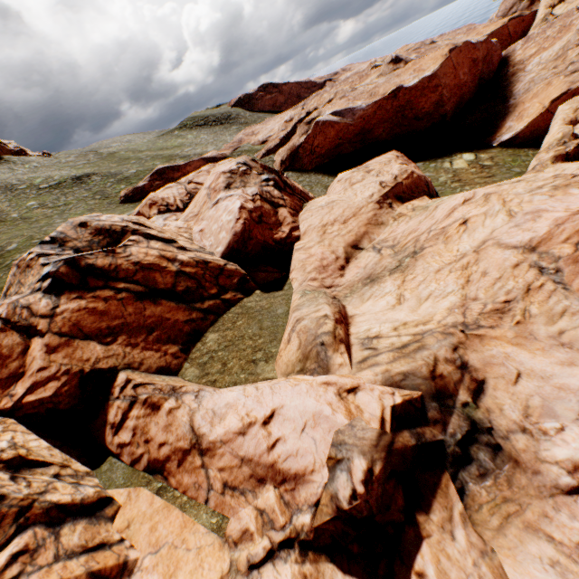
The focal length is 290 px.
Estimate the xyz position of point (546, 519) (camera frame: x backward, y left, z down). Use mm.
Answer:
(-8305, -7383, 6605)

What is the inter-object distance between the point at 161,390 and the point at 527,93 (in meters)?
51.2

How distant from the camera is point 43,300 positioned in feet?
48.9

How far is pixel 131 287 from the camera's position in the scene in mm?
16812

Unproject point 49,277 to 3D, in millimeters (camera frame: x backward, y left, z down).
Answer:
(-15656, 12990, -660)

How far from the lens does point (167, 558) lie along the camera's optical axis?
9531 millimetres

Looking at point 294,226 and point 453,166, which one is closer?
point 294,226

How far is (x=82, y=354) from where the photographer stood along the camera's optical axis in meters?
14.1

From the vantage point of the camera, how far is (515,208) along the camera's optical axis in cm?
1338

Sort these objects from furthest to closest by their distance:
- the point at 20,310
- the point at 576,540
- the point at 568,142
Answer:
1. the point at 568,142
2. the point at 20,310
3. the point at 576,540

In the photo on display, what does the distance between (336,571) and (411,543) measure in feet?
7.81

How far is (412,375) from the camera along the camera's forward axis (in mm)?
11086

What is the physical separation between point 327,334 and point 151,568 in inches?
401

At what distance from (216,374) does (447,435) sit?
10.8 m

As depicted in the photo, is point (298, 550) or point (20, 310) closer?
point (298, 550)

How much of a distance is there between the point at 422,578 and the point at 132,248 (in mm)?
20065

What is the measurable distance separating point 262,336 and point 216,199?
590 inches

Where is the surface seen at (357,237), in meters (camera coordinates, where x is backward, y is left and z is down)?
(-21.33, -5.03, -3.83)

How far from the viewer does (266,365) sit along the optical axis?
15.4 m

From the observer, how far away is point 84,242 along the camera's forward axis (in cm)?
1870

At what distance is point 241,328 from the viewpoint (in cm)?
1758

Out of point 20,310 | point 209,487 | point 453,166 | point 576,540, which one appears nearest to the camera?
point 576,540

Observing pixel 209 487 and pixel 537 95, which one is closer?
pixel 209 487
